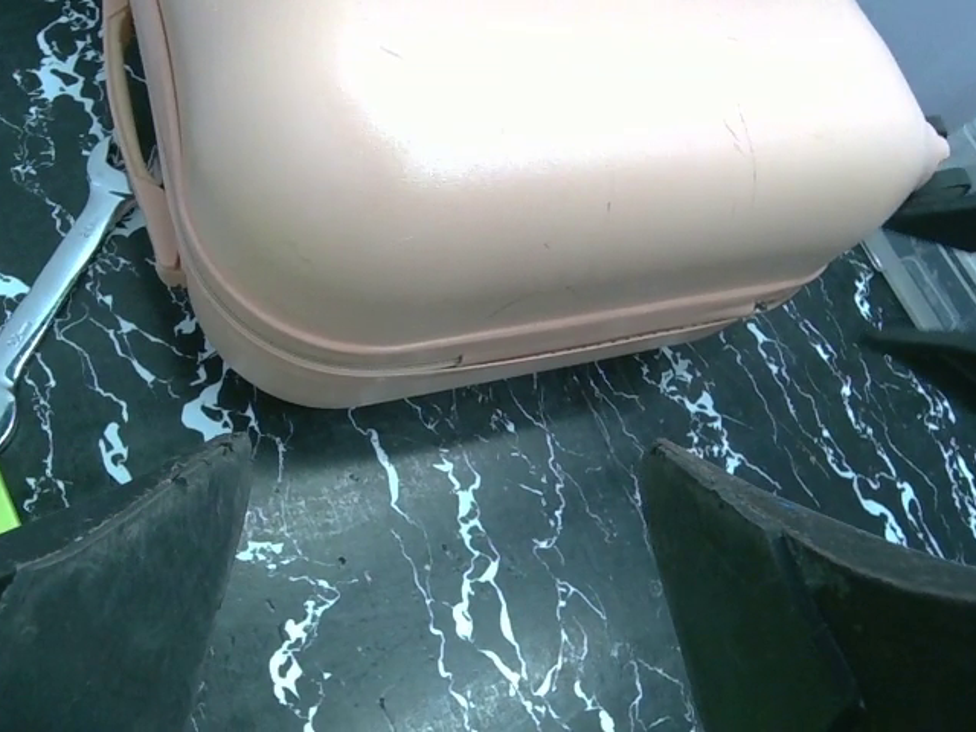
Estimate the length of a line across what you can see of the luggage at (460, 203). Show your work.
Physical span ≈ 40.7 cm
Endpoints: (139, 203), (900, 203)
Span in the image = 900 - 139 = 761 px
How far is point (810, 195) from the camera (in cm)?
31.7
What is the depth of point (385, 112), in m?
0.227
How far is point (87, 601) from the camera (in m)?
0.084
